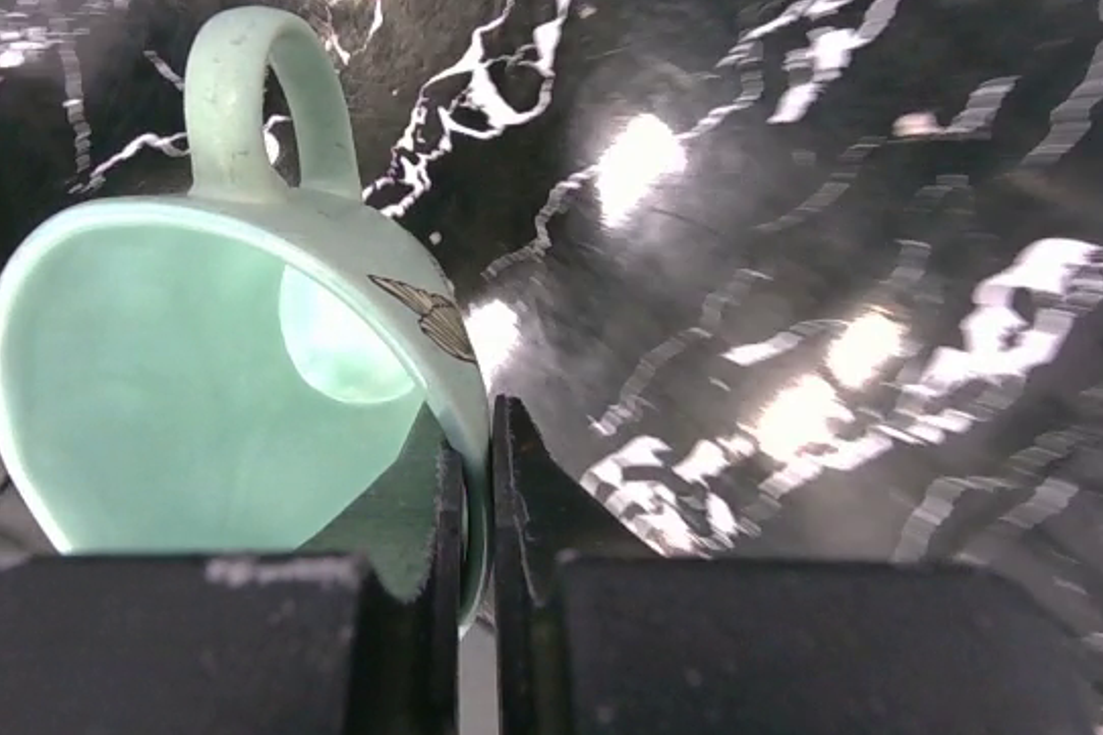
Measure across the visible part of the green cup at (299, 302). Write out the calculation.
True size ≈ 6.8 cm
Edge pixels: (14, 253), (465, 332)
Size in the image = √((465 − 14)² + (332 − 253)²) = 458 px
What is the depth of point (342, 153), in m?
0.144
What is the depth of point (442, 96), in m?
0.213
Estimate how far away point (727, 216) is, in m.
0.219
